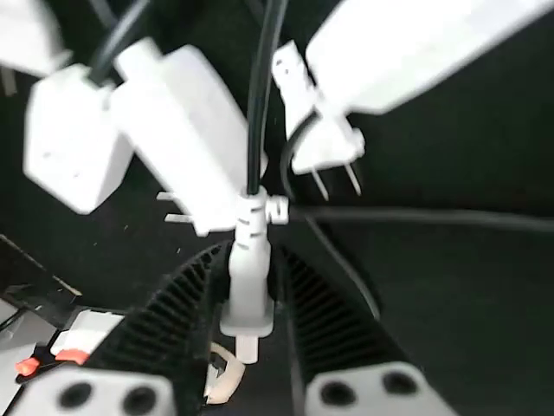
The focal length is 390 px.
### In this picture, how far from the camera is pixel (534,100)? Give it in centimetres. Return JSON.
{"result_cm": 12.2}

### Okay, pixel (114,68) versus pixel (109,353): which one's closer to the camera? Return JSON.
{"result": "pixel (109,353)"}

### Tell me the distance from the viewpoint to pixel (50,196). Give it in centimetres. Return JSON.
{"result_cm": 18.2}

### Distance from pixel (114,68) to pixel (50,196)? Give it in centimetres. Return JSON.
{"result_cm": 8.9}

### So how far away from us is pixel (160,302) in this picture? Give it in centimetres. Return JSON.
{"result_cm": 10.0}

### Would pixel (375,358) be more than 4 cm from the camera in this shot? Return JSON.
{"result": true}

